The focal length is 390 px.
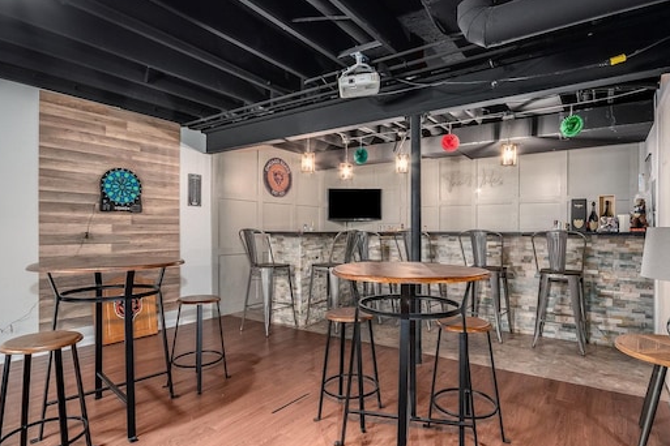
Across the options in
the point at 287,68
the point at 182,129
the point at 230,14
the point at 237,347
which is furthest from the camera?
the point at 182,129

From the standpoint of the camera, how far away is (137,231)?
15.2 ft

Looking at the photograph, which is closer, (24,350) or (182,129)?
(24,350)

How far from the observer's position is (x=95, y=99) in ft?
14.1

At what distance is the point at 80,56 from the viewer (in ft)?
10.9

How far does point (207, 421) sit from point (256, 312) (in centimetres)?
321

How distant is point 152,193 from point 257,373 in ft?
8.83

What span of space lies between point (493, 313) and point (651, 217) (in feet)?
6.26

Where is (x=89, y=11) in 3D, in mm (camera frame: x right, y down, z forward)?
(-1538, -1337, 2526)

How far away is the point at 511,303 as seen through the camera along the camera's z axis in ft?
14.7

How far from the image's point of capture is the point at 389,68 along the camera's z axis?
10.6 ft

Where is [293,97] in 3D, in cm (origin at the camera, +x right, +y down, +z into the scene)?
(-42, -130, 401)

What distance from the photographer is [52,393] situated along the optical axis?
299 cm

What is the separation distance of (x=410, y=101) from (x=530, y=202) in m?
3.90

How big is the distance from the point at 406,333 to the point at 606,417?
170 centimetres

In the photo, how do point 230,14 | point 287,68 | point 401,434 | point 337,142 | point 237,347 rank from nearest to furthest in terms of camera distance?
point 401,434 < point 230,14 < point 287,68 < point 237,347 < point 337,142

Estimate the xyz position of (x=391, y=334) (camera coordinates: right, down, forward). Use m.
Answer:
(0.65, 1.28, 4.39)

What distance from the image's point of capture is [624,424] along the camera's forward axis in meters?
2.32

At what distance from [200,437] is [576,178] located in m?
6.17

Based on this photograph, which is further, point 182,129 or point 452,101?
point 182,129

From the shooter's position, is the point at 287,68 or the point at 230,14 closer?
the point at 230,14

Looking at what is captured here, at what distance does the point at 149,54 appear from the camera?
10.9 feet

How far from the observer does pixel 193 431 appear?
94.9 inches
